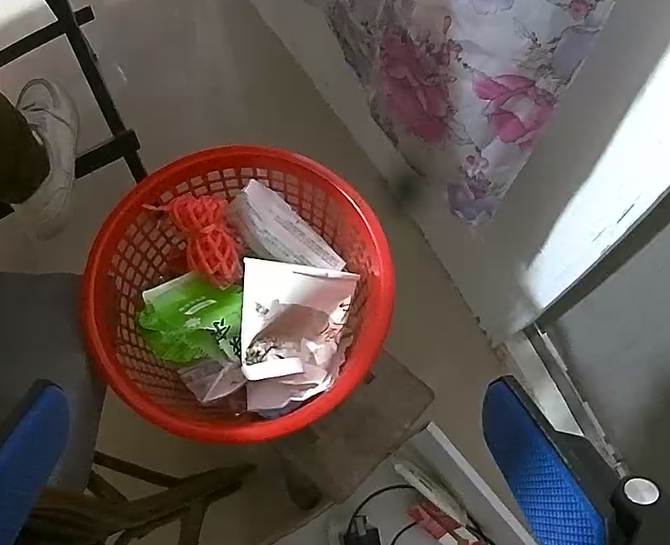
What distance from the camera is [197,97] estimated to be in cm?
92.8

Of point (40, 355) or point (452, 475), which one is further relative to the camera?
point (452, 475)

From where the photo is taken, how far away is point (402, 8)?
367 millimetres

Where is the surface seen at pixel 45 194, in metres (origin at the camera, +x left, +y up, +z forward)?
(0.360, 0.095, 0.569)

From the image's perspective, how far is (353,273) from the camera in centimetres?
39.8

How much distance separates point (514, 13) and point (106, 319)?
32.8 cm

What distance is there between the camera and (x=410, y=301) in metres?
0.771

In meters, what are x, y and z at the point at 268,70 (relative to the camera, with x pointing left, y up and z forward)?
(0.125, 0.397, 0.955)

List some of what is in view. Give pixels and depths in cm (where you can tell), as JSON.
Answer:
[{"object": "green wrapper", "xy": [192, 319], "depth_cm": 35.2}, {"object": "white printed packet", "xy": [284, 226], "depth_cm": 38.6}, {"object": "mesh basket", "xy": [125, 289]}, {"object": "crushed paper cup", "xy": [288, 319], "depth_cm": 34.5}]

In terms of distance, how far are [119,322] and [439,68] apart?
295mm

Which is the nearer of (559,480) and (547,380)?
(559,480)

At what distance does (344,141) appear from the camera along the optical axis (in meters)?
0.888

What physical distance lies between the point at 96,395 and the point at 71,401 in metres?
0.023

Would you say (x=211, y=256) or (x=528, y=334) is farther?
(x=528, y=334)

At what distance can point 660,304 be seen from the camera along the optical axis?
16.46 inches

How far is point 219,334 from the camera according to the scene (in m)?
0.351

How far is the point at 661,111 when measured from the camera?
29.2cm

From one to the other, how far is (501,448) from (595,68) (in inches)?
12.81
